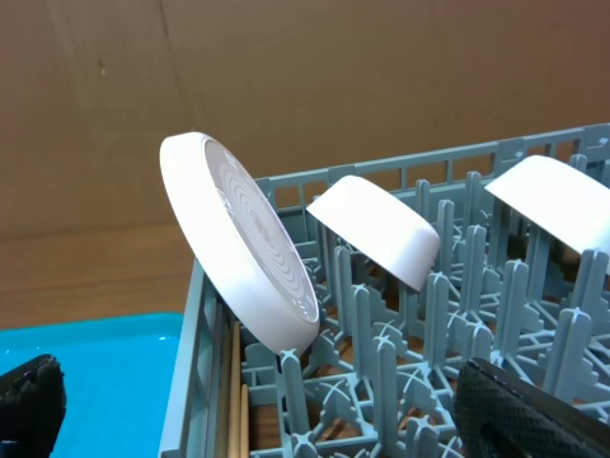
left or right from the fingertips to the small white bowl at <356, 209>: Right.
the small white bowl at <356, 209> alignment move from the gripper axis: 73 mm right, then 47 mm down.
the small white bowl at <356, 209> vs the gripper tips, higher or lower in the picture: Higher.
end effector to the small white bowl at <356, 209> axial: 221 mm.
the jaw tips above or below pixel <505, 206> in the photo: Below.
